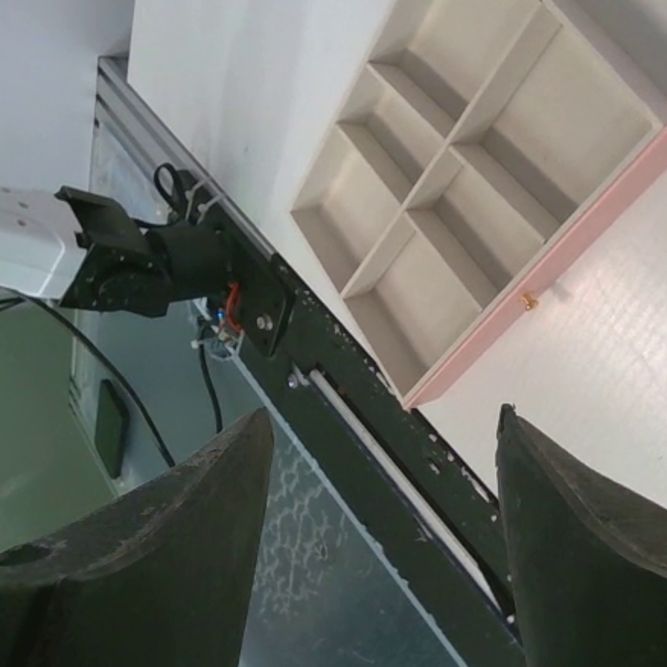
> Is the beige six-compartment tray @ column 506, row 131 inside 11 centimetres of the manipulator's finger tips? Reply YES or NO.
NO
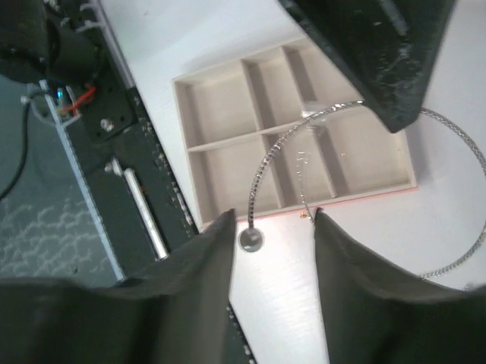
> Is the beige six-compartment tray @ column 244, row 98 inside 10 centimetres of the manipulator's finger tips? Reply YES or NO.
NO
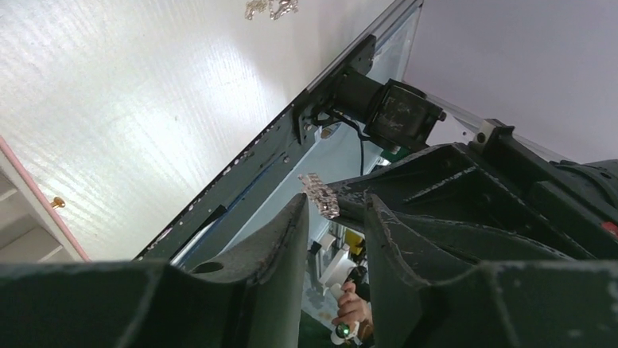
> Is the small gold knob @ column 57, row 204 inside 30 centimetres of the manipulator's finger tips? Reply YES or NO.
YES
